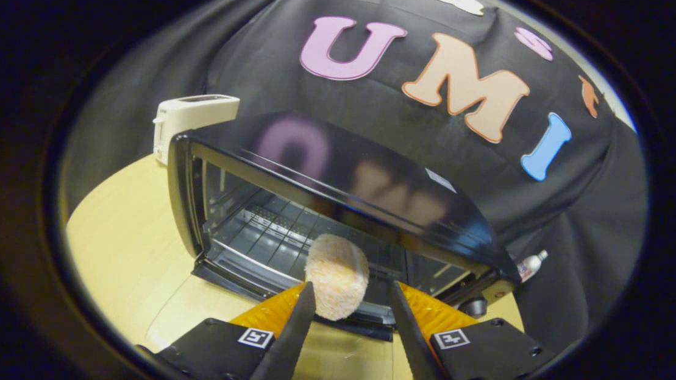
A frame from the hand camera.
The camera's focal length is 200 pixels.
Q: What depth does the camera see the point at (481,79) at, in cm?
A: Estimated at 37.4 cm.
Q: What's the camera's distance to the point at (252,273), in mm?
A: It's roughly 188 mm from the lens.
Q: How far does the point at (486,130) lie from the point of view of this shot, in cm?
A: 45.0 cm from the camera.
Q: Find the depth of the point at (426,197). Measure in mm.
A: Approximately 160 mm.
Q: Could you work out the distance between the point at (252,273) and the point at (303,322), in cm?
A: The distance is about 12.1 cm.
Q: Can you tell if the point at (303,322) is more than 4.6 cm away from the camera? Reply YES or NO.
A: YES
